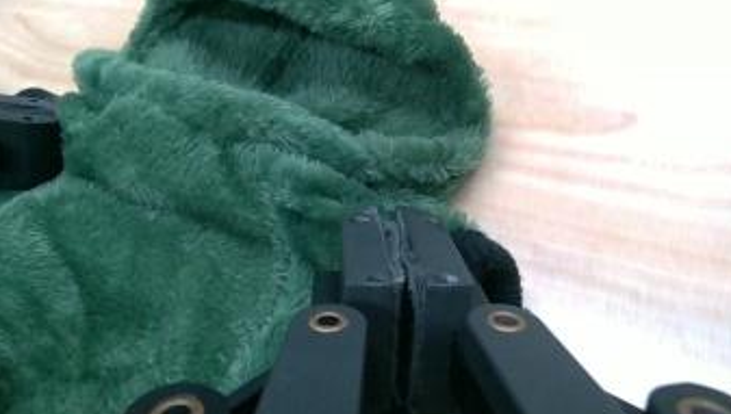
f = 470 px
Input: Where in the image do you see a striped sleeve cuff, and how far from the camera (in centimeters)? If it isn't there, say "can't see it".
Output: can't see it
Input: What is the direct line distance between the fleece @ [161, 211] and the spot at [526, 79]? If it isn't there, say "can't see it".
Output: 10.6 cm.
